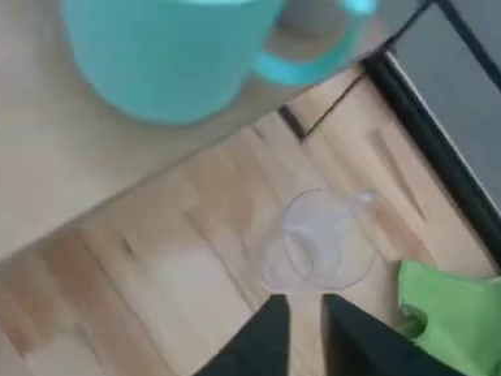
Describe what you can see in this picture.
A clear, see-through object sits near the middle, with a bright green item at the right edge. A turquoise mug with a handle stands on a pale surface at the top left. Dark gripper fingers show at the bottom, and there is a dark bar at the upper right.
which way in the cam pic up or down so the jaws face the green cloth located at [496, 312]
Down
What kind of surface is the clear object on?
A light wooden surface
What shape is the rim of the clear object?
The clear object's rim looks round.
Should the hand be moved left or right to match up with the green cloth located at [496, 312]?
Right
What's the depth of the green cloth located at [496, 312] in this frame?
39.8 centimetres
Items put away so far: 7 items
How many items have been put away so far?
So far, 7 items have been put away.
